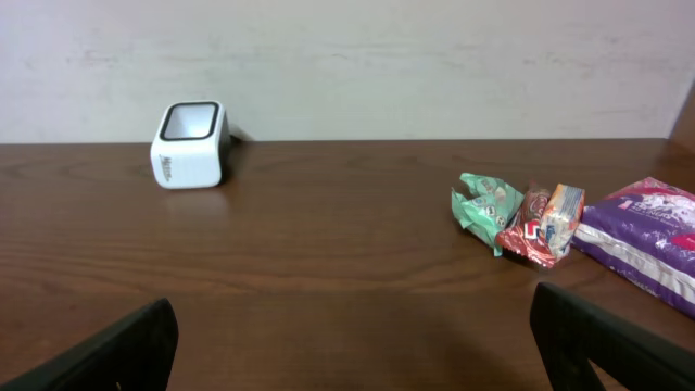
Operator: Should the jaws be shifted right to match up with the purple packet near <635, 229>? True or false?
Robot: True.
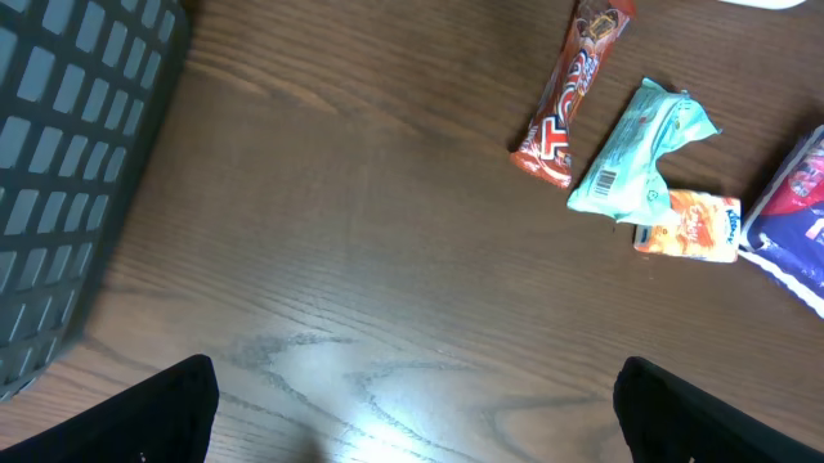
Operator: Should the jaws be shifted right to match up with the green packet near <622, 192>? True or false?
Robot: True.
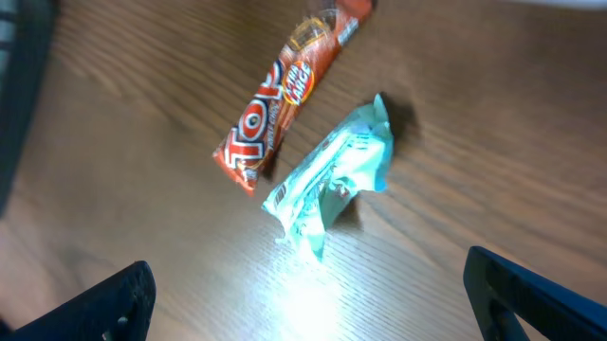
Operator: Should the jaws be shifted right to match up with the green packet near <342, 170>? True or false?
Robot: True.
